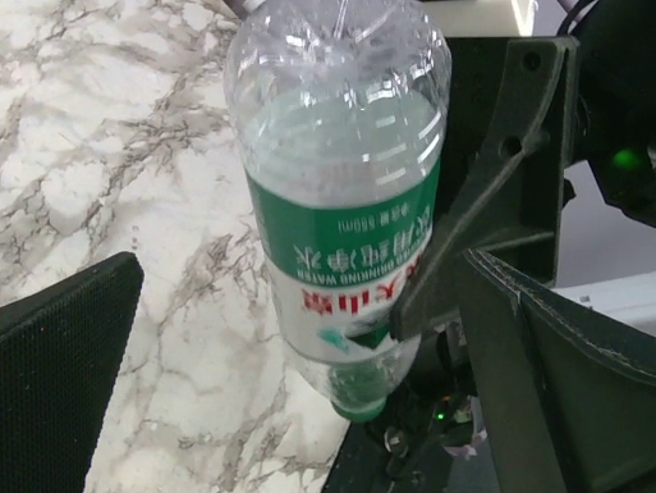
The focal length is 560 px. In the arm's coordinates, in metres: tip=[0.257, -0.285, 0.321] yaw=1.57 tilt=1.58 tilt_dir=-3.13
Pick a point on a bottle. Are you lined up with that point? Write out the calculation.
Bottle: pixel (339, 55)
Where the gripper would land if lowered vertically: (2, 490)
Offset right in the picture ~ -0.014 m (measured parallel to the ground, though from here the point appears right of the landing spot)
Offset up in the picture ~ 0.038 m
Picture right, in the arm's axes = (cos(yaw), sin(yaw)) = (cos(1.57), sin(1.57)) = (0.001, 1.000)
Picture up, in the arm's axes = (-sin(yaw), cos(yaw)) = (-1.000, 0.001)
Move = offset right * picture right + offset up * picture up = -0.014 * (0.001, 1.000) + 0.038 * (-1.000, 0.001) = (-0.038, -0.014) m
Goal = tip + move = (0.257, -0.285) + (-0.038, -0.014) = (0.219, -0.299) m
Length of the move = sqrt((-0.038)**2 + (-0.014)**2) = 0.040 m
Lined up (within 0.02 m)? 0.040 >= 0.02, so no
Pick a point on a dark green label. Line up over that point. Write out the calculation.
Dark green label: pixel (335, 247)
Where the gripper would land if lowered vertically: (2, 490)
Offset right in the picture ~ 0.016 m
Offset up in the picture ~ 0.013 m
Picture right, in the arm's axes = (cos(yaw), sin(yaw)) = (cos(1.57), sin(1.57)) = (0.001, 1.000)
Picture up, in the arm's axes = (-sin(yaw), cos(yaw)) = (-1.000, 0.001)
Move = offset right * picture right + offset up * picture up = 0.016 * (0.001, 1.000) + 0.013 * (-1.000, 0.001) = (-0.013, 0.016) m
Goal = tip + move = (0.257, -0.285) + (-0.013, 0.016) = (0.244, -0.269) m
Length of the move = sqrt((-0.013)**2 + 0.016**2) = 0.021 m
Lined up before the move (within 0.02 m)? 0.021 >= 0.02, so no
